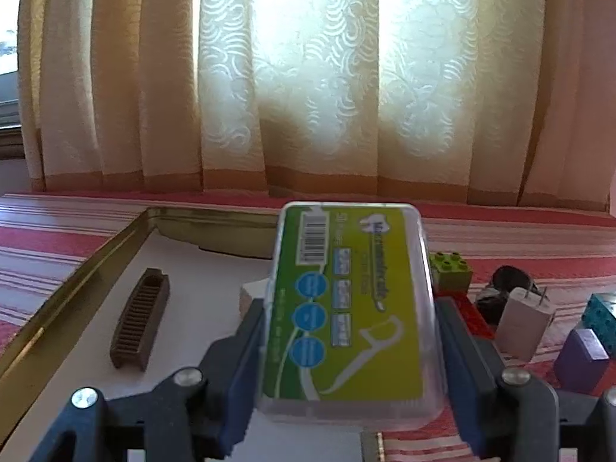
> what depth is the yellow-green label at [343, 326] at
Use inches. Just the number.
3.9
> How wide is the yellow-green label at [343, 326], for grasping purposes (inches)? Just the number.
1.7
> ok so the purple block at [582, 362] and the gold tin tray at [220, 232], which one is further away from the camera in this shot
gold tin tray
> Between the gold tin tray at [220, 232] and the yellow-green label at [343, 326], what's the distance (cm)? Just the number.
26.2
